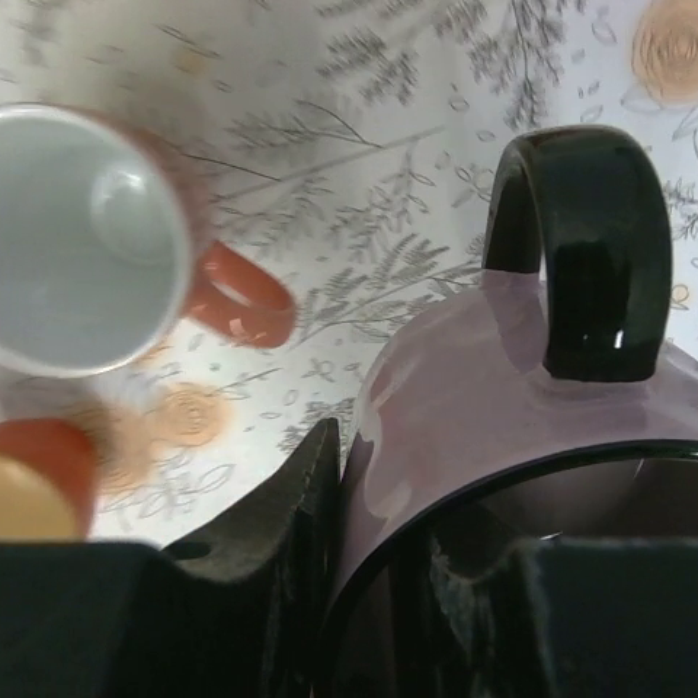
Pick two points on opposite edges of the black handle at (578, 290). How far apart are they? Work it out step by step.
Actual size ≈ 3.6 cm
Edges: (578, 125), (578, 380)
Size in pixels = 380 − 125 = 255 px
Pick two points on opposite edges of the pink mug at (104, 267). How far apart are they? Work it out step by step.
Actual size ≈ 6.3 cm
Edges: (81, 110), (119, 364)
Size in pixels = √((119 − 81)² + (364 − 110)²) = 257 px
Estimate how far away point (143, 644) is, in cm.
3.3
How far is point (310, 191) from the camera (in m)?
0.238
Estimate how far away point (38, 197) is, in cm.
17.4
